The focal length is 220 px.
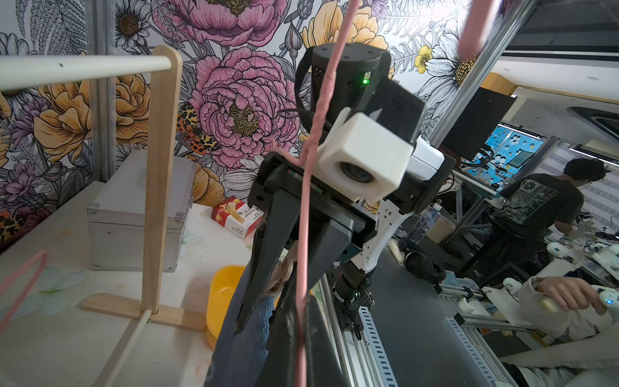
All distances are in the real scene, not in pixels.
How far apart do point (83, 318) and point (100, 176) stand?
1.481 feet

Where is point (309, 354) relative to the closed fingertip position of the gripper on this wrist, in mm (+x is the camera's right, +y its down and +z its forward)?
(2, -5, -32)

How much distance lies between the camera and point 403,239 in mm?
1010

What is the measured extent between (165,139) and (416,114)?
284 millimetres

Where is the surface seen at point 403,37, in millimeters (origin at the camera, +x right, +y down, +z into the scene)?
(296, -412, 638)

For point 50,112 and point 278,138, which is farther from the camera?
point 278,138

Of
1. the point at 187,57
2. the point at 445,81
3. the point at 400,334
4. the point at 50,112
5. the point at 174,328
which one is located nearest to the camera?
the point at 174,328

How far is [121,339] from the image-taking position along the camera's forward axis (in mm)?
392

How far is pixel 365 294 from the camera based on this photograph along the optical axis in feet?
2.312

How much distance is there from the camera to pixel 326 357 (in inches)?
2.43

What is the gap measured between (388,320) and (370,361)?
0.540 ft

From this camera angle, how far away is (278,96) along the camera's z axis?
668 millimetres

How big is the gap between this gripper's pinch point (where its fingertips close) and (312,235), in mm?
65

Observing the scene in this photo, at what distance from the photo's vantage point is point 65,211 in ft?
1.779

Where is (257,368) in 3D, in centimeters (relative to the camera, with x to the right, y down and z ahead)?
(-2.4, 9.0, 11.5)

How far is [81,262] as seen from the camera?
0.467 meters

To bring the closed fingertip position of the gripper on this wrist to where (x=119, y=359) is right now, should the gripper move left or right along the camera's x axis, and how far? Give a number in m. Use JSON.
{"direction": "left", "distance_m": 0.306}

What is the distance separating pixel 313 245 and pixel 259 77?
1.993ft

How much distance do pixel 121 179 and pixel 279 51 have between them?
495mm

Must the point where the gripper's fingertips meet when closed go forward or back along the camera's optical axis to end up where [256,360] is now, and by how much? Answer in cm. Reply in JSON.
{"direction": "forward", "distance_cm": 2.4}

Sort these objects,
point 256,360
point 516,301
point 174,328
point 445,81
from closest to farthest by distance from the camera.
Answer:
point 256,360
point 174,328
point 445,81
point 516,301

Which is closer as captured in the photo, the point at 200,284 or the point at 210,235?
the point at 200,284

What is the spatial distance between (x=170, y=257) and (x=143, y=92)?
17.45 inches

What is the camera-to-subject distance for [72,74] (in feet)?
0.416

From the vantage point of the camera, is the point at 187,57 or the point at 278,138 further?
the point at 278,138

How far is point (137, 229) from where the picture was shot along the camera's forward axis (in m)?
0.439

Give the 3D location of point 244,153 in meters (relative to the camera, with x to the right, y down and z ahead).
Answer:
(-0.199, -0.107, 0.743)
